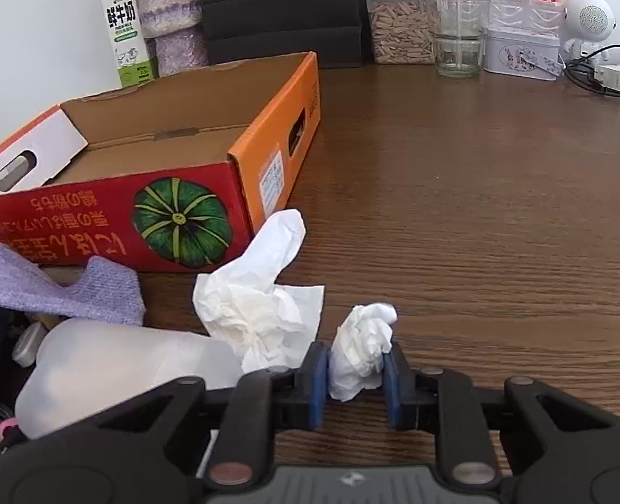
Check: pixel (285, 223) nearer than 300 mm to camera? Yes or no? yes
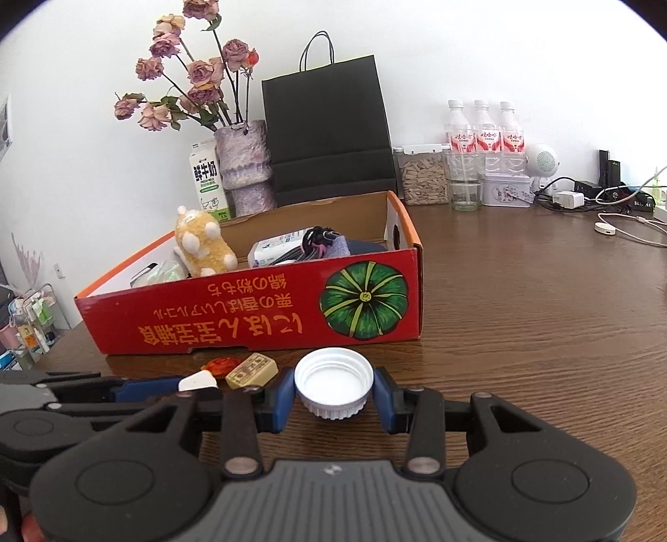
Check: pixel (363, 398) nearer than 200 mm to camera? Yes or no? yes
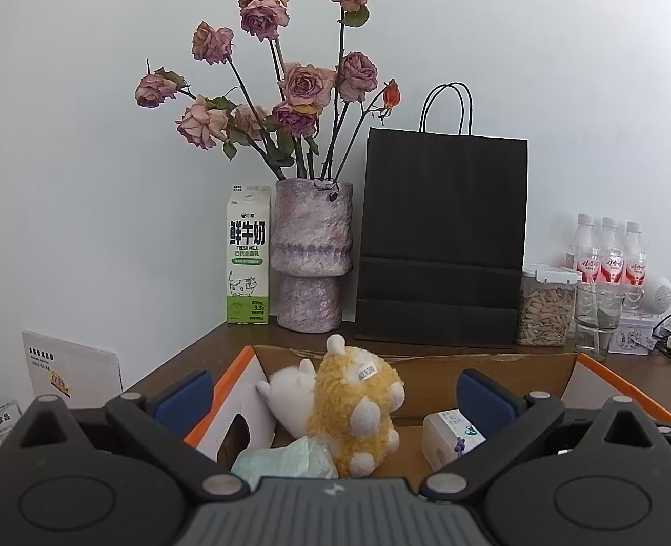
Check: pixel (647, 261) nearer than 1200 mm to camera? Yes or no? yes
